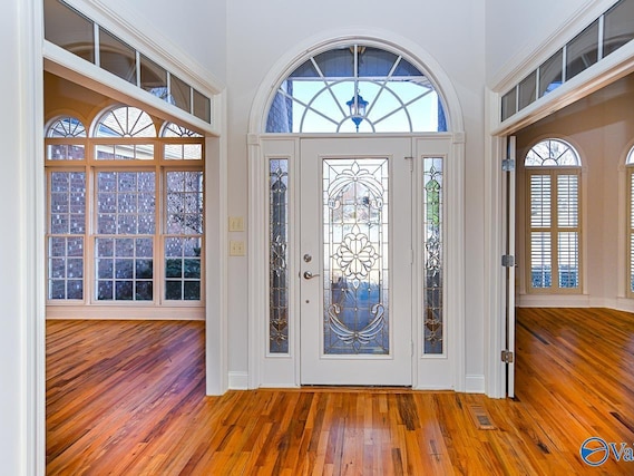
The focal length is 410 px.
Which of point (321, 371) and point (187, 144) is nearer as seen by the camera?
point (321, 371)

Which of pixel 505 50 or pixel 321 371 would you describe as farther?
pixel 321 371

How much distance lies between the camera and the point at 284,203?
3.49 m

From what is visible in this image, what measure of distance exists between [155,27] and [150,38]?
109 millimetres

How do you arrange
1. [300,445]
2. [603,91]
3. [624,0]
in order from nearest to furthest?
1. [624,0]
2. [300,445]
3. [603,91]

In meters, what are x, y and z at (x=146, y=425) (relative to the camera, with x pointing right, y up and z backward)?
(-1.18, -1.30, -2.92)

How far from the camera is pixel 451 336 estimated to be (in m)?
3.34

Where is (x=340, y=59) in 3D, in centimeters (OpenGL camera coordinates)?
(20, 151, -351)

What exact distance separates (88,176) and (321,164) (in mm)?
4175

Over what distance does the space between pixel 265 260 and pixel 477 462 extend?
2.08 m

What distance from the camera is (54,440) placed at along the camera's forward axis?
2.70m

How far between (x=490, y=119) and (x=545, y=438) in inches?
90.6

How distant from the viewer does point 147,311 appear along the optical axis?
600cm

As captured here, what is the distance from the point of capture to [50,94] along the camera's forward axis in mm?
6103

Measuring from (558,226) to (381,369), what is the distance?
15.2ft

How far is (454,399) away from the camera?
3207 mm

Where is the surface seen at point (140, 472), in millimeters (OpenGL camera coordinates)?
(-984, -1311, -2358)

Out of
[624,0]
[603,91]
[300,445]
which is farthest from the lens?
[603,91]

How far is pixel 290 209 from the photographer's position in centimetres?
348

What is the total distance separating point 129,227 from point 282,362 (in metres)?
3.72

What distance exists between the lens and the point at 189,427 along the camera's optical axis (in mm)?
2868

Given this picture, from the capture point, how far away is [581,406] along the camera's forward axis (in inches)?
121

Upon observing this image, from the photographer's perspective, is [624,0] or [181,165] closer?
[624,0]
